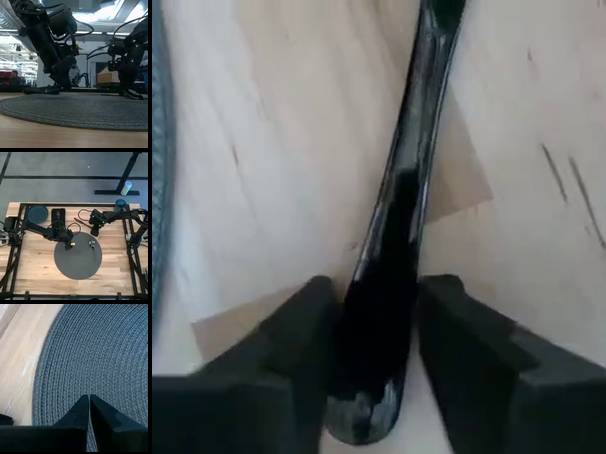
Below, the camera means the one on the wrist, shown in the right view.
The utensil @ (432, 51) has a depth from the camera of 0.092 m.
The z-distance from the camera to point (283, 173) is 0.096 m.
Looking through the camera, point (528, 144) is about 0.095 m away.
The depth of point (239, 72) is 0.094 m.
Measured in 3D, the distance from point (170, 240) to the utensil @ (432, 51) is 0.077 m.
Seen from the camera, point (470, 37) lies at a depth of 0.094 m.
